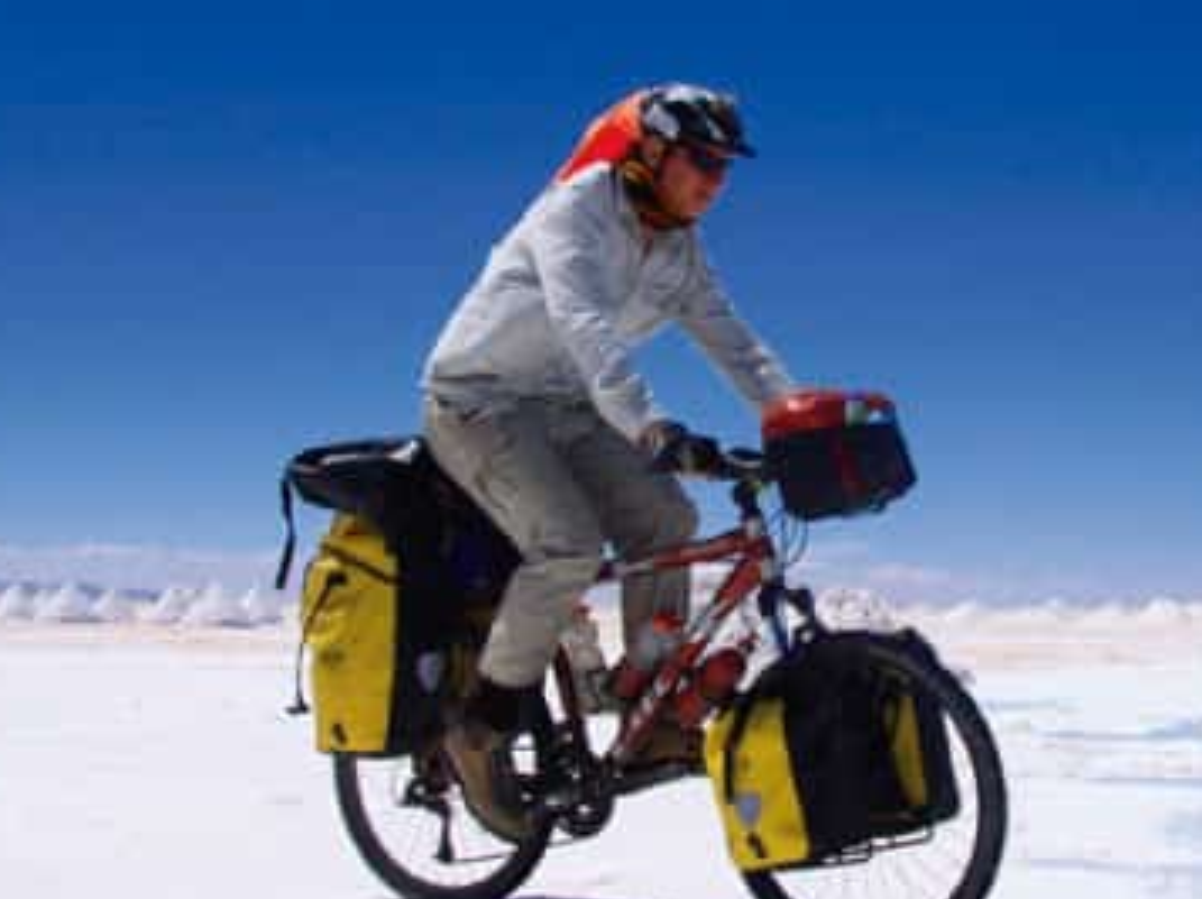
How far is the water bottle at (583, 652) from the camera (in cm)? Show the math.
Edges: (574, 606), (600, 713)
Actual size: about 30.8 cm
Apparent size = sqrt((600 - 574)^2 + (713 - 606)^2) = 110 px
Focal length: about 1810 px
Distance = focal length * actual size / apparent size = 1810 * 30.8 / 110 = 506.8 cm
